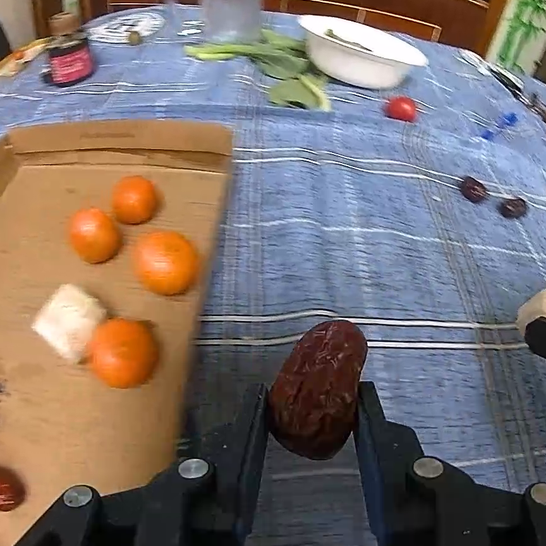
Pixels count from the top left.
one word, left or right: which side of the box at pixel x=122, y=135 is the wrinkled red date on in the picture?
Right

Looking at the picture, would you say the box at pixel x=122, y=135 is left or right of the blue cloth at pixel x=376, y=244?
Left

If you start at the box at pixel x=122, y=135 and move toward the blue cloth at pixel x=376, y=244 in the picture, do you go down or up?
Down

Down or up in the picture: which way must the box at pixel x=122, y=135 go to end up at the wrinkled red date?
Down

